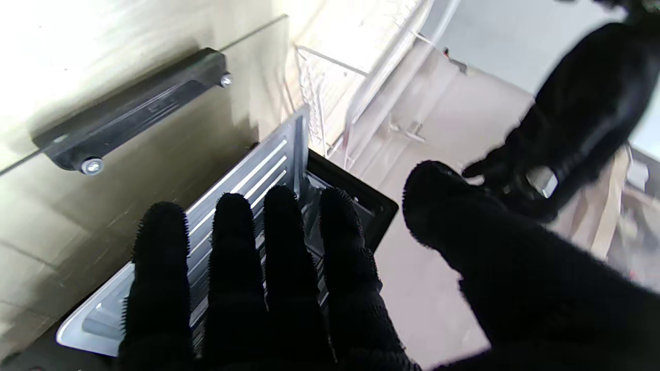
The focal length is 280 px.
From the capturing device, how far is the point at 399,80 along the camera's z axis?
801 mm

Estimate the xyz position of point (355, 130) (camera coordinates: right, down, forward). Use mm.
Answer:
(102, -151, 781)

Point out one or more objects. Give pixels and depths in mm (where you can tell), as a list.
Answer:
- tray (247, 169)
- handle (133, 111): 162 mm

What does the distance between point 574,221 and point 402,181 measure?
42.9cm

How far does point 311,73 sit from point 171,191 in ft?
0.770

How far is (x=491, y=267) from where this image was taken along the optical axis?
0.204 feet

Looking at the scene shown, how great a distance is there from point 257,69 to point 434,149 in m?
0.629

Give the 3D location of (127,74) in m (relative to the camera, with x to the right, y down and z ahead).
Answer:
(-0.115, -0.066, 0.169)

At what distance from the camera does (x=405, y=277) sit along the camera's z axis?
620 millimetres

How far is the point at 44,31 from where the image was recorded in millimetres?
124

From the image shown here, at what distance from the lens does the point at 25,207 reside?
160mm

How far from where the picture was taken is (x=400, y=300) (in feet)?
1.957

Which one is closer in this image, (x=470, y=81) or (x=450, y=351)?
(x=450, y=351)

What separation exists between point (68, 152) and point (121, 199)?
0.089m

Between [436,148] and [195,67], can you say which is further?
[436,148]

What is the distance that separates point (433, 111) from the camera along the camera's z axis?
2.709 ft

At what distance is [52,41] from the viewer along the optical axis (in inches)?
5.06

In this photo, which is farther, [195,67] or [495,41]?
[495,41]
